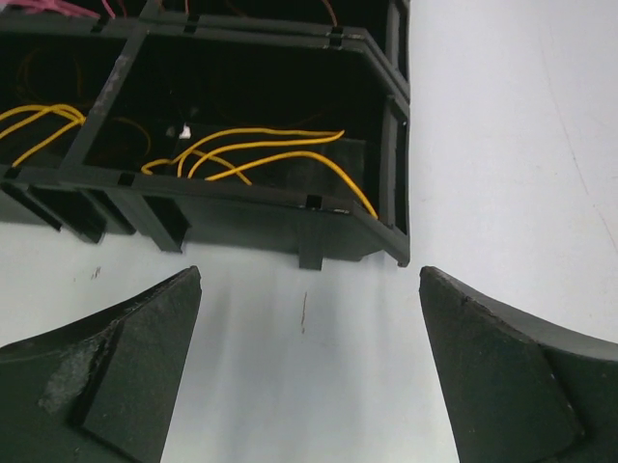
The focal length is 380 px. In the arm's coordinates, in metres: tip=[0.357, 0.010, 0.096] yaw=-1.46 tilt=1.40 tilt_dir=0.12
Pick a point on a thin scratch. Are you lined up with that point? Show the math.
Thin scratch: pixel (305, 291)
Spot straight below the gripper: (314, 334)
Error right in the picture: about -0.005 m
Error up in the picture: about 0.026 m
Picture right, in the arm's axes = (cos(yaw), sin(yaw)) = (cos(-1.46), sin(-1.46)) = (0.111, -0.994)
Picture up, in the arm's axes = (-sin(yaw), cos(yaw)) = (0.994, 0.111)
Move = error right * picture right + error up * picture up = -0.005 * (0.111, -0.994) + 0.026 * (0.994, 0.111) = (0.025, 0.008) m
New position = tip + move = (0.357, 0.010) + (0.025, 0.008) = (0.382, 0.018) m
Distance to move = sqrt(0.025^2 + 0.008^2) = 0.026 m
Lined up (within 0.02 m)? 0.026 >= 0.02, so no
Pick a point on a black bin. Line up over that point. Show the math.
Black bin: pixel (189, 84)
Spot straight below the gripper: (314, 334)
Error right in the picture: about -0.084 m
Error up in the picture: about 0.160 m
Picture right, in the arm's axes = (cos(yaw), sin(yaw)) = (cos(-1.46), sin(-1.46)) = (0.111, -0.994)
Picture up, in the arm's axes = (-sin(yaw), cos(yaw)) = (0.994, 0.111)
Move = error right * picture right + error up * picture up = -0.084 * (0.111, -0.994) + 0.160 * (0.994, 0.111) = (0.150, 0.101) m
New position = tip + move = (0.357, 0.010) + (0.150, 0.101) = (0.507, 0.111) m
Distance to move = sqrt(0.150^2 + 0.101^2) = 0.181 m
Already lined up (within 0.02 m)? 0.181 >= 0.02, so no
